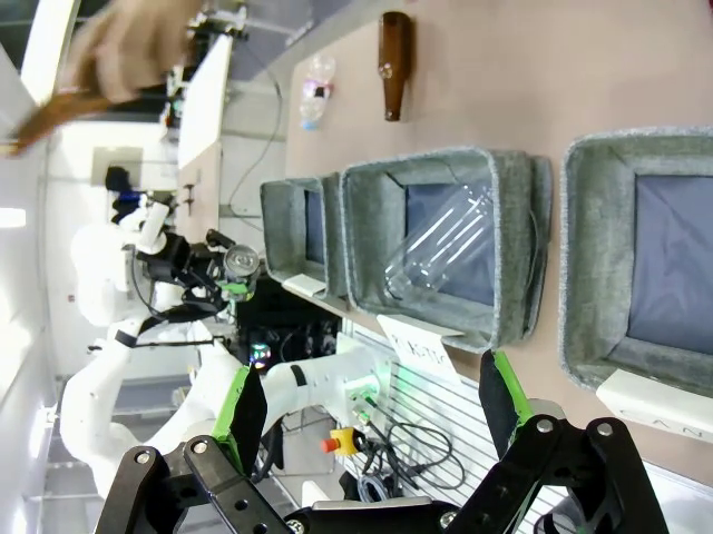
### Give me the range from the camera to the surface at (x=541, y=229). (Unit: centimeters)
42.5 cm or so.

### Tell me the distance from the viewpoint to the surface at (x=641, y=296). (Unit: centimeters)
Looks like 33.4 cm.

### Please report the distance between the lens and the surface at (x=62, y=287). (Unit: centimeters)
I'd estimate 428.6 cm.

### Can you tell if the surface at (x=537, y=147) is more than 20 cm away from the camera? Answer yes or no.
yes

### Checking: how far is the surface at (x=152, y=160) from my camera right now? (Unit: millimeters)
4773 mm.

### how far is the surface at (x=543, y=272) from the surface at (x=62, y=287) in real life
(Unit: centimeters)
It comes to 555.6 cm.

